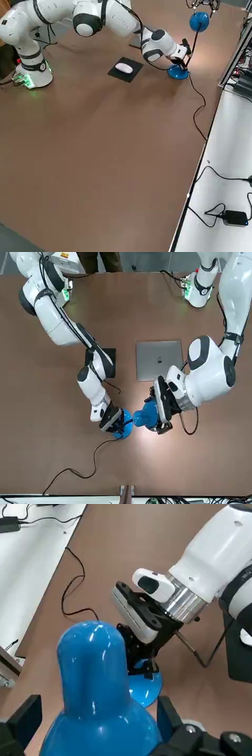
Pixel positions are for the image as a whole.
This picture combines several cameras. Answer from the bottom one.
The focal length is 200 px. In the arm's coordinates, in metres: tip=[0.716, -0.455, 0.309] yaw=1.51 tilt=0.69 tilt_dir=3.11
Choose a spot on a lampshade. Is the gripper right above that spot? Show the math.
Lampshade: pixel (96, 676)
Going straight down, the gripper lands at: (100, 699)
Gap right in the image ≈ 0.000 m
Gap up in the image ≈ 0.007 m
Image right, in the arm's axes = (cos(yaw), sin(yaw)) = (cos(1.51), sin(1.51)) = (0.061, 0.998)
Image up, in the arm's axes = (-sin(yaw), cos(yaw)) = (-0.998, 0.061)
Move = gap right * image right + gap up * image up = 0.000 * (0.061, 0.998) + 0.007 * (-0.998, 0.061) = (-0.007, 0.000) m
Target = tip + move = (0.716, -0.455) + (-0.007, 0.000) = (0.709, -0.455) m
Length of the move = sqrt((-0.007)^2 + 0.000^2) = 0.007 m
Lined up (within 0.02 m)? 0.007 < 0.02, so yes
